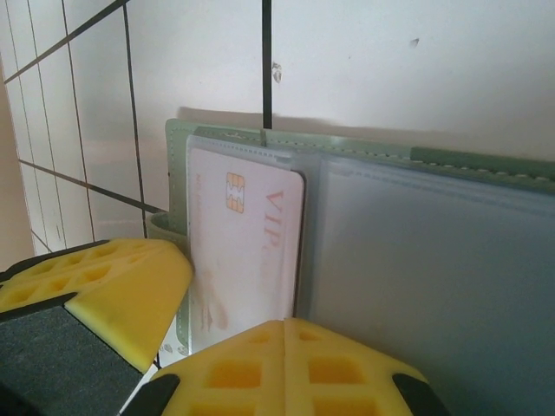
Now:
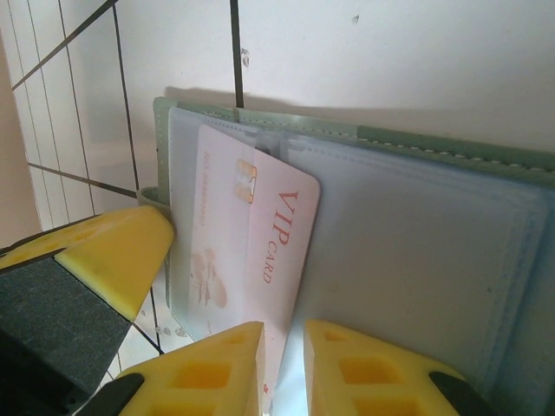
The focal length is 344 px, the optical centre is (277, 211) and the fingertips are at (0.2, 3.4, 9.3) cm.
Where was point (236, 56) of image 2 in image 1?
[266, 70]
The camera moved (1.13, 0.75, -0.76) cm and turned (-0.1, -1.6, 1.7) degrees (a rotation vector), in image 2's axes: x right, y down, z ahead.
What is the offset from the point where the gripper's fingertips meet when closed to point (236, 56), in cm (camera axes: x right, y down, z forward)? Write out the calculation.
Match in image 1: (266, 70)
Lens distortion: small
With the camera's turn undone = (266, 70) rotated by (0.1, 1.6, -1.7) degrees = (271, 70)
Shift in x = 271 - 236 = 35 px
Pixels from centre = 271 - 277 = -6 px
Depth = (focal length · move right - pixels from centre · move ahead) / shift = (344 · 1.13 - (-6) · (-0.76)) / 35 = (388.72 - 4.56) / 35 = 384.16 / 35 = 11.0 cm
Right of the camera = (x - centre x) · depth / focal length = (236 - 277) · 11.0 / 344 = -1.3 cm
Down from the camera = (y - centre y) · depth / focal length = (56 - 211) · 11.0 / 344 = -5.0 cm
From the fingertips = (right, down, depth) - fingertips = (-1.3, -5.0, 11.0) - (0.2, 3.4, 9.3) = (-1.5, -8.4, 1.7) cm
Between the fingers? no
